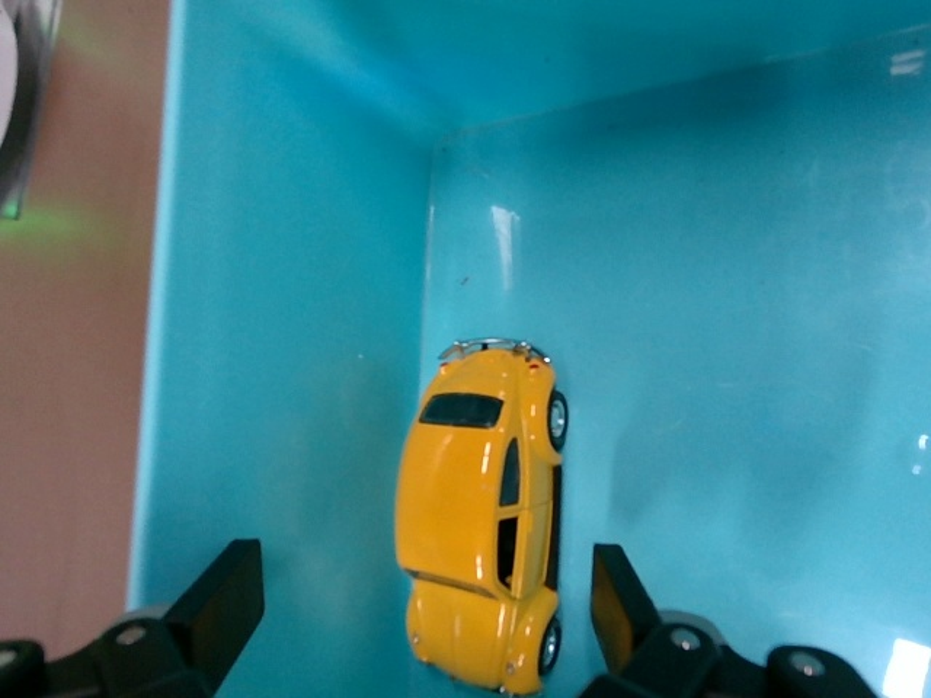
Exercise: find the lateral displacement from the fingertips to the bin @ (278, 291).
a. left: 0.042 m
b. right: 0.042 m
a
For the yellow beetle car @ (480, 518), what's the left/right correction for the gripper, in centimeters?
Right: 1.4 cm.
